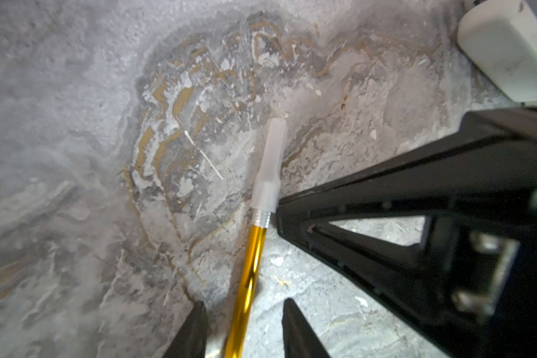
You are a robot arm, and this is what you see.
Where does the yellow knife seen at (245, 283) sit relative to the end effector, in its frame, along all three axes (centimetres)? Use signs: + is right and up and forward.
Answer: [0.0, 0.6, 0.8]
